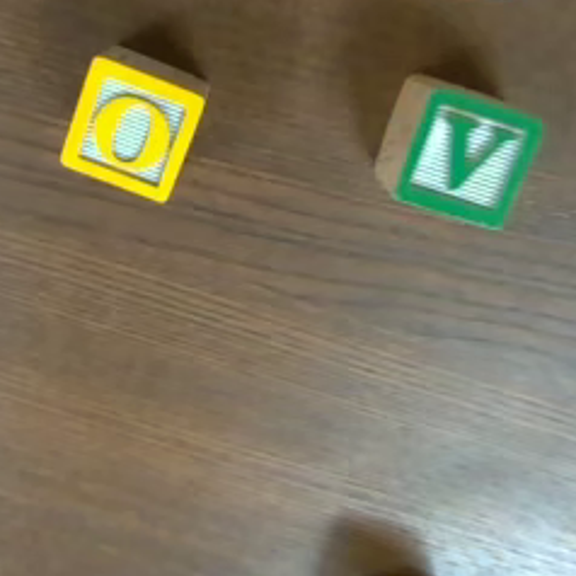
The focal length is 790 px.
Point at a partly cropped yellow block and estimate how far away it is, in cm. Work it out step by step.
Position in the image: (141, 98)
Edges: (79, 101), (190, 144)
Size in pixels = sqrt((190 - 79)**2 + (144 - 101)**2) = 119 px
Actual size ~ 3.0 cm
Distance = focal length * actual size / size in pixels = 790 * 3.0 / 119 = 19.9 cm
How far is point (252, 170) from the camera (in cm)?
23.4
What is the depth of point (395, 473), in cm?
25.9
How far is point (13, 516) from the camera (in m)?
0.275
